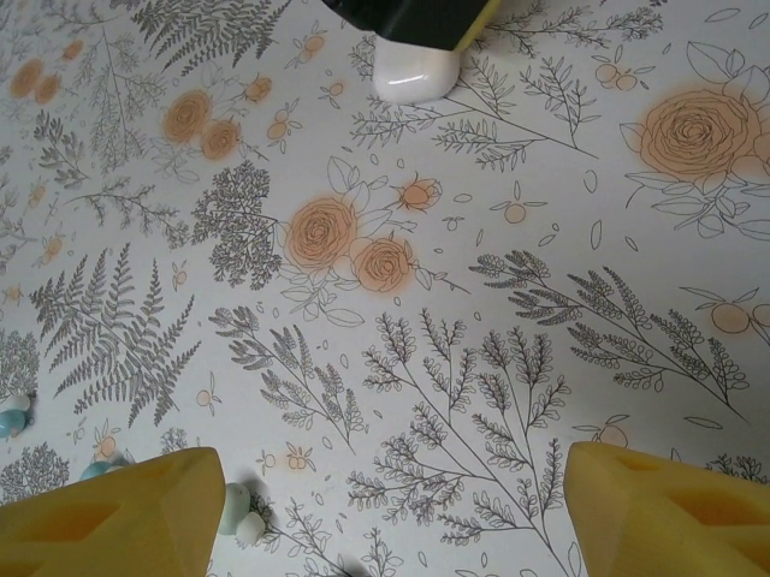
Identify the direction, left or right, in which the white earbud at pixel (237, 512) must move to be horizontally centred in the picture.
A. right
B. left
A
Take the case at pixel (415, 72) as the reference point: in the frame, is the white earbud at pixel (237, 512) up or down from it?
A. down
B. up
A
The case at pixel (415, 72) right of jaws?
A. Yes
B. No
A
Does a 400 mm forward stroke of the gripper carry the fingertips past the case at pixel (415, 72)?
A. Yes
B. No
A
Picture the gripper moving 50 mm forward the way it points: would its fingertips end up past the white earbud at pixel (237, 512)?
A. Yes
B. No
B
